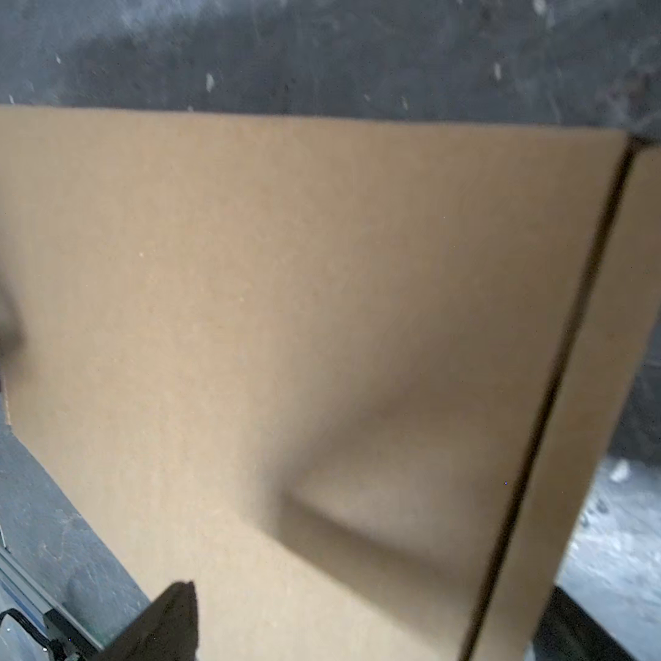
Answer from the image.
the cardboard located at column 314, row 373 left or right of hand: left
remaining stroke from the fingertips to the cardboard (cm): 1.9
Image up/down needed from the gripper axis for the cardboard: up
